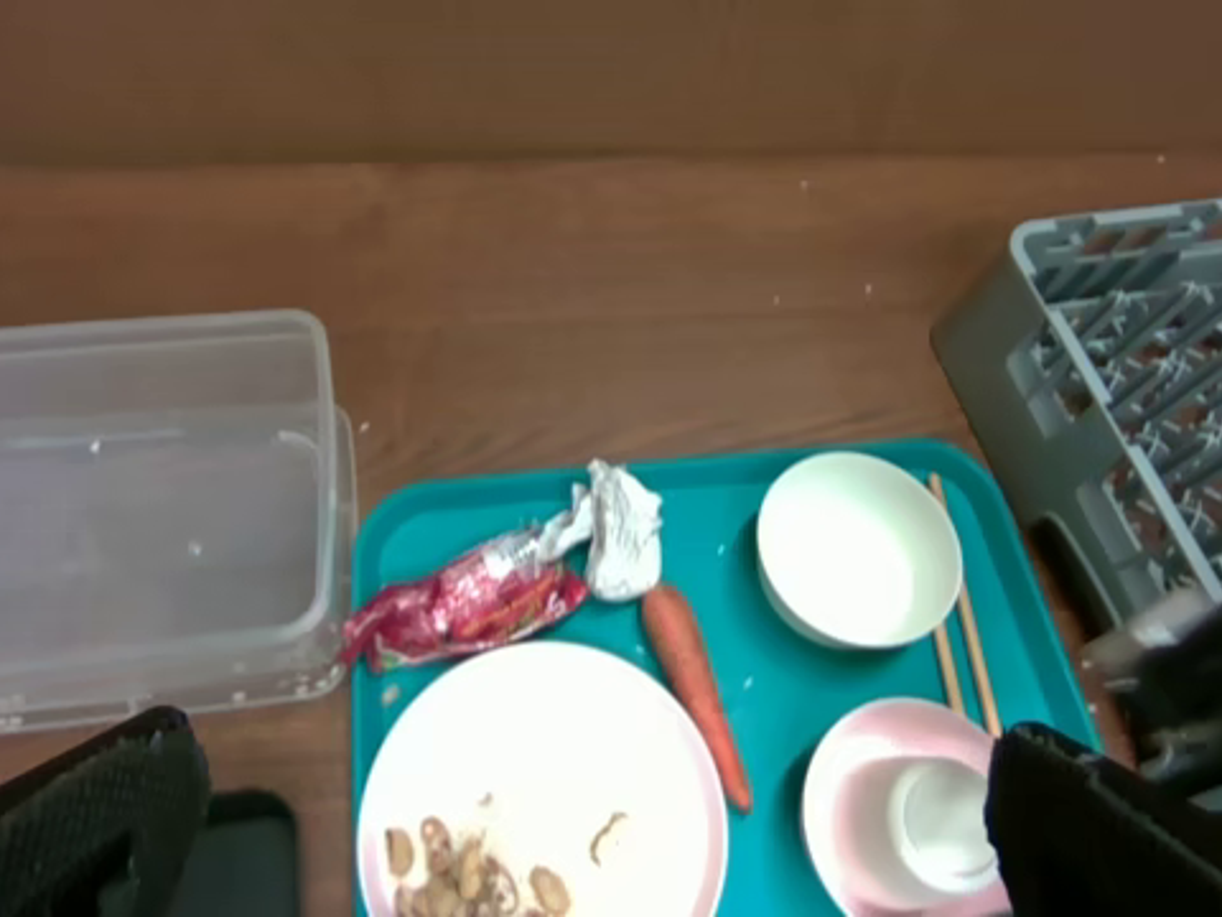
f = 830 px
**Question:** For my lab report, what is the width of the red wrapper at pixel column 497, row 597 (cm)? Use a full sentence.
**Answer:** The real width of the red wrapper at pixel column 497, row 597 is roughly 5.0 centimetres.

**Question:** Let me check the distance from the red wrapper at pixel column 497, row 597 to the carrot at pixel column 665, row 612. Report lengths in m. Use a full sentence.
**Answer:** The carrot at pixel column 665, row 612 lies at a distance from the red wrapper at pixel column 497, row 597 of about 0.096 metres.

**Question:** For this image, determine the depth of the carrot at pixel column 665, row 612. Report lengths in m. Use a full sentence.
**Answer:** In this image, the depth of the carrot at pixel column 665, row 612 is roughly 0.469 metres.

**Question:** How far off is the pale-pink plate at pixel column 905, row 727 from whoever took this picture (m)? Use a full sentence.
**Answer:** From the viewpoint of this photo, the pale-pink plate at pixel column 905, row 727 is 0.439 metres away.

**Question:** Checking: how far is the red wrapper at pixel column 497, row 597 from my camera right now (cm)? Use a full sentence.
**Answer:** In this image, the depth of the red wrapper at pixel column 497, row 597 is roughly 47.3 centimetres.

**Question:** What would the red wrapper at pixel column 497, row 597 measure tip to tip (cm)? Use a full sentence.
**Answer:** The maximum extent of the red wrapper at pixel column 497, row 597 is roughly 13.0 centimetres.

